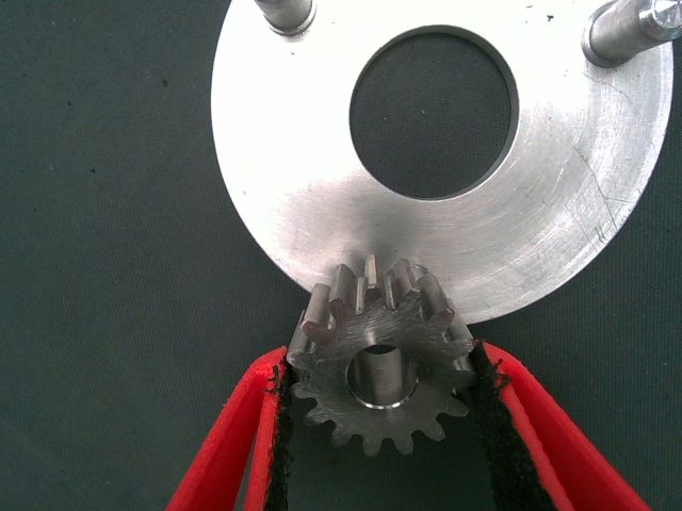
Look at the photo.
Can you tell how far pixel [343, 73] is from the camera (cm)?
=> 12 cm
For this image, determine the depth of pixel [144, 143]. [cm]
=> 13 cm
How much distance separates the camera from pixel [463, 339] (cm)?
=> 9 cm
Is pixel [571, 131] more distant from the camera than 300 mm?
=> no
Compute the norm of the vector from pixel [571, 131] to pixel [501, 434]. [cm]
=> 9 cm
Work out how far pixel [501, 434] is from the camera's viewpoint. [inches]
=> 3 in
